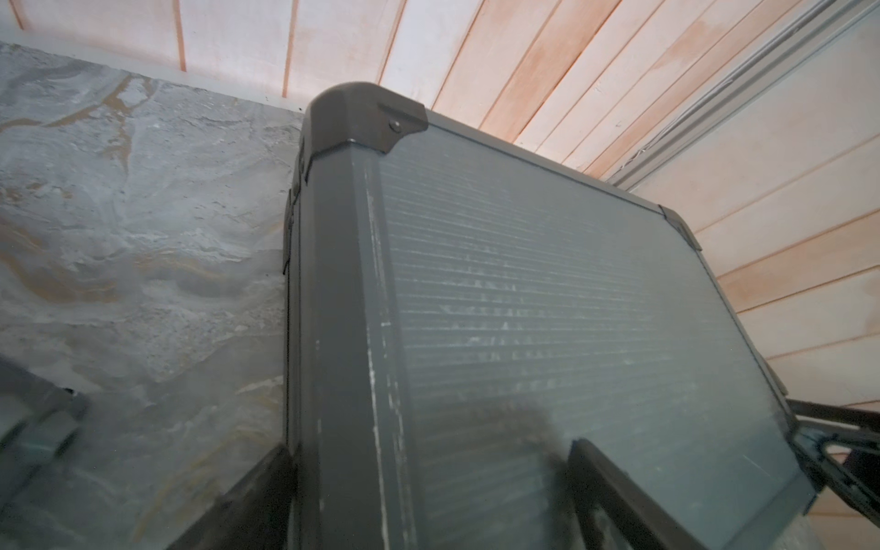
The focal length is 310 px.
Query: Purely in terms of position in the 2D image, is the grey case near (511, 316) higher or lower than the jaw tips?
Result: higher
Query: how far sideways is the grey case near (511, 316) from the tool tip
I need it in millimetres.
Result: right 28 mm
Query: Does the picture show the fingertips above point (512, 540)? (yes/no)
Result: yes
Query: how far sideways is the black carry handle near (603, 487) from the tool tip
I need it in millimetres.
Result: right 42 mm
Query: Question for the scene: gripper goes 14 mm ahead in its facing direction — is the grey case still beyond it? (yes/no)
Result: yes
